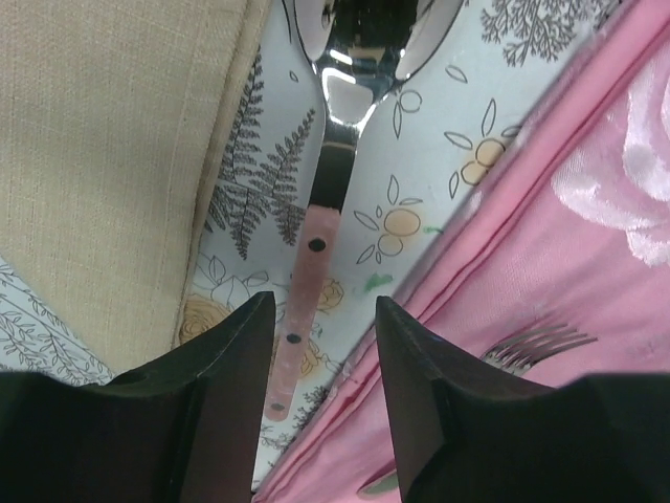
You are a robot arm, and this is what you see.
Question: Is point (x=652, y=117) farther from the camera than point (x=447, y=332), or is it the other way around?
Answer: point (x=447, y=332)

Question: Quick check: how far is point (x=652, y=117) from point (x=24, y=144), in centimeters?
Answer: 19.4 cm

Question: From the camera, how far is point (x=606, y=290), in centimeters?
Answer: 14.9 cm

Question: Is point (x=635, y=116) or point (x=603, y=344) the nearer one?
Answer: point (x=635, y=116)

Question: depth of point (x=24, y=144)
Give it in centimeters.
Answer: 13.4 cm

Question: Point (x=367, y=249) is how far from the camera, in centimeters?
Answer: 15.3 cm

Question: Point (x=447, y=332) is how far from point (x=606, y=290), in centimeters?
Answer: 5.9 cm

